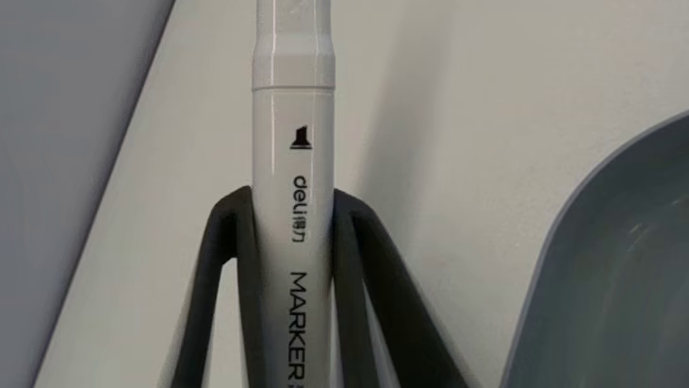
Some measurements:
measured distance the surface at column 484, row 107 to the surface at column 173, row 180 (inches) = 4
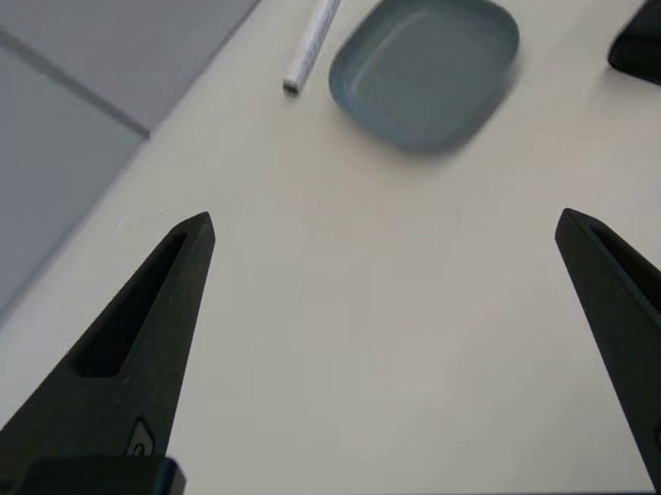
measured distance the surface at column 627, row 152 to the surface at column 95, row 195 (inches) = 19
